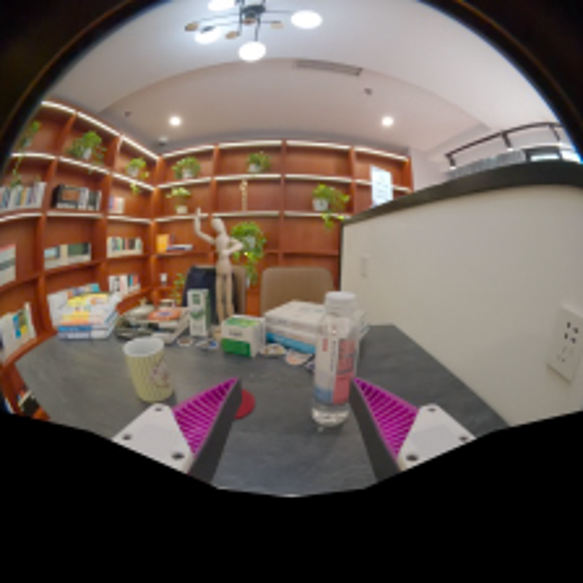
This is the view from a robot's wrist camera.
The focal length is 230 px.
[INFO] the bottle aperture needed: 2 inches
